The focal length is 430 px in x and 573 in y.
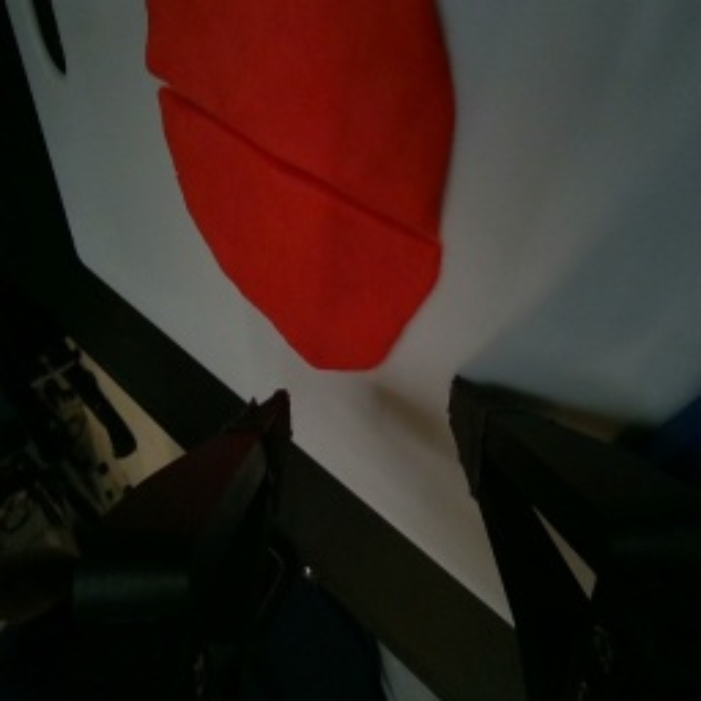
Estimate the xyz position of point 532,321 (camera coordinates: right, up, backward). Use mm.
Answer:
(49, 5, -116)

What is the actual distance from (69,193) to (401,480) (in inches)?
9.52

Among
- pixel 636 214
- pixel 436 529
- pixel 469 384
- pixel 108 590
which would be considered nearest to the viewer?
pixel 108 590

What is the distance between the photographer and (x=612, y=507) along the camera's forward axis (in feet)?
0.24

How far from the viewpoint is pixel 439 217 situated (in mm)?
121

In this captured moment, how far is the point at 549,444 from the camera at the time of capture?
94mm

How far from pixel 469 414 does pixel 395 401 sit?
0.04 m

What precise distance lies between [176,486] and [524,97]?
9.8cm

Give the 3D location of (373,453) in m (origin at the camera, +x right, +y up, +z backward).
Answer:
(0.009, -0.033, -0.180)

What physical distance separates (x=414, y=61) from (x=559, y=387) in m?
0.07

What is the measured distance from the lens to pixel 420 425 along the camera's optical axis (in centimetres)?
15.8

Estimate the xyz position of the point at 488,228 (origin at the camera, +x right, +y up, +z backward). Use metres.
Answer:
(0.036, 0.024, -0.113)

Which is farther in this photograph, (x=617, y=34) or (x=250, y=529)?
(x=250, y=529)

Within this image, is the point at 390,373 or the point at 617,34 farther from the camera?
the point at 390,373

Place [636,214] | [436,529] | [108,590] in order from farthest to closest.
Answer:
[436,529]
[636,214]
[108,590]

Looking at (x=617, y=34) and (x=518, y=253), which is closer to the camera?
(x=617, y=34)

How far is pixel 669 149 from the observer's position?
85 mm

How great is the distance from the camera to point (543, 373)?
0.12m

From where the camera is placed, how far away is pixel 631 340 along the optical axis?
103mm

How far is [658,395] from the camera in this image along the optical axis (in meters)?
0.10

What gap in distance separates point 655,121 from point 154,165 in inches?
7.51

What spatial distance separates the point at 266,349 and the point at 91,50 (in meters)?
0.13

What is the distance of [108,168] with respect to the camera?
22.3 cm
